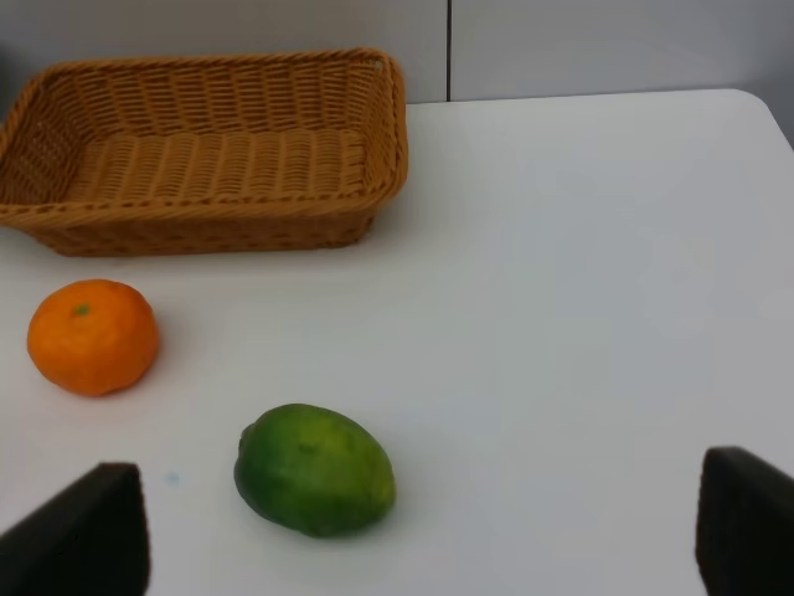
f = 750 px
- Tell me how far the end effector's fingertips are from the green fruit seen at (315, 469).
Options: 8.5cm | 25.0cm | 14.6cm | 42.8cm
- 25.0cm
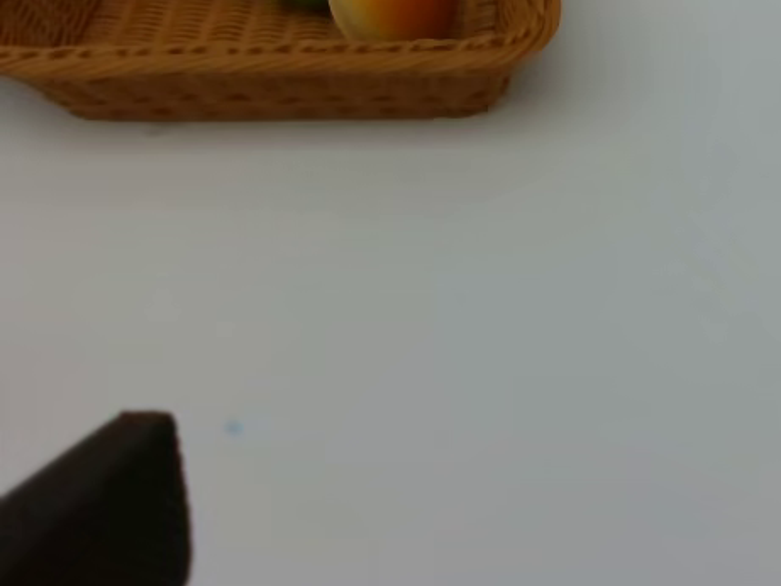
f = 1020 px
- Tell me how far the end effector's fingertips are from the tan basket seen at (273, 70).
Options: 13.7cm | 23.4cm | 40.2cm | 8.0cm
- 40.2cm
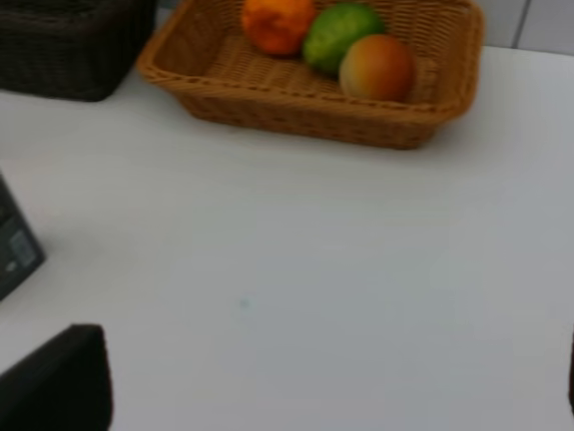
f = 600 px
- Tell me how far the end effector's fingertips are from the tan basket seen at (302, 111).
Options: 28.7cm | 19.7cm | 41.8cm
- 41.8cm
